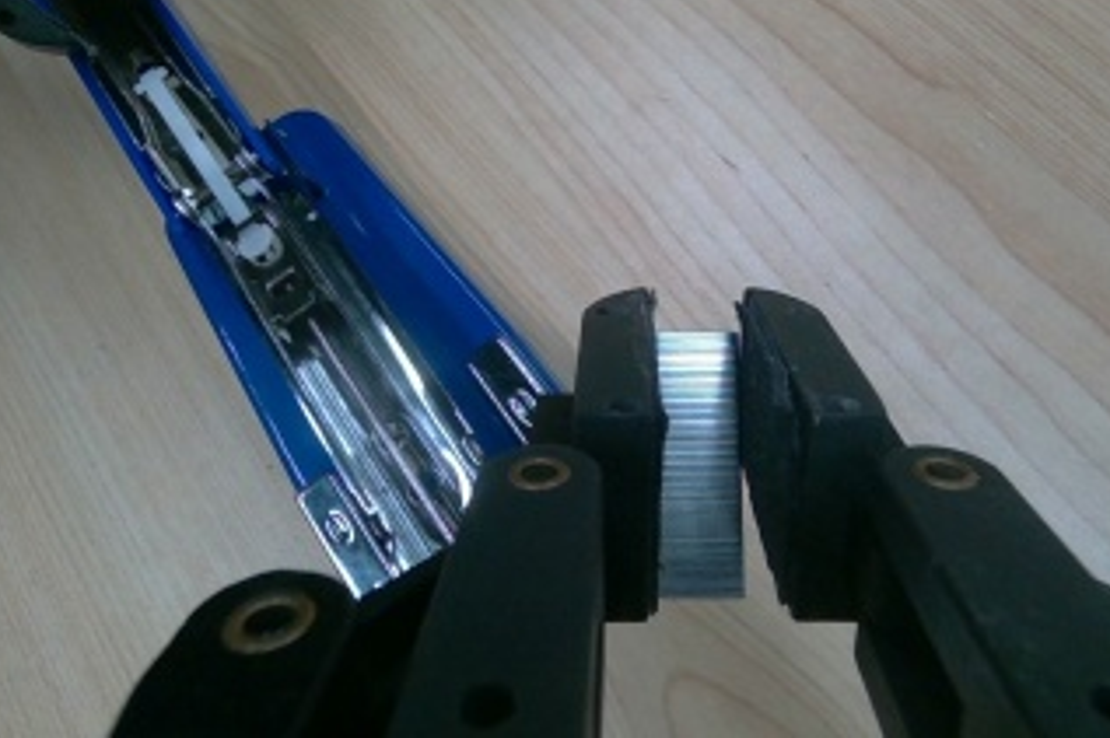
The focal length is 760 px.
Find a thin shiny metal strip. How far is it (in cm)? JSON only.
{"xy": [702, 554], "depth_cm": 9.1}
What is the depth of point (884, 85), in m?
0.18
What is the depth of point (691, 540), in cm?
9.1
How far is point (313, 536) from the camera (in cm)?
16.7
